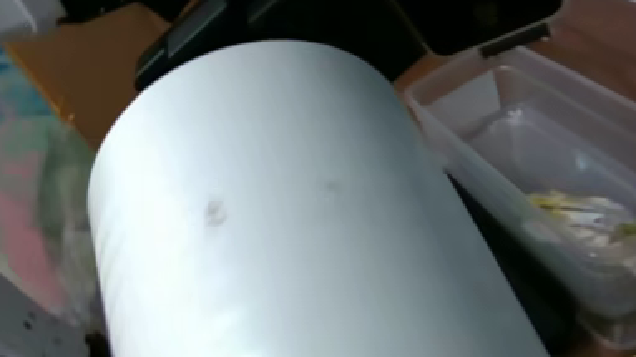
Operator: What is the Euclidean distance between pixel x=615, y=281 and pixel x=520, y=264?
A: 0.049 m
B: 0.085 m
Robot: B: 0.085 m
Operator: what's the real distance pixel x=527, y=63 to pixel x=603, y=115
A: 0.113 m
B: 0.064 m
Robot: A: 0.113 m
Operator: Depth estimate for pixel x=603, y=115, please.
A: 0.304 m
B: 0.544 m
Robot: B: 0.544 m
Operator: How far off is pixel x=517, y=151 from pixel x=7, y=293?
A: 0.925 m
B: 1.577 m
C: 2.688 m
D: 0.543 m
Robot: D: 0.543 m
Operator: For pixel x=517, y=151 and pixel x=7, y=293, whose distance to the camera is larger?
A: pixel x=517, y=151
B: pixel x=7, y=293
Robot: A: pixel x=517, y=151
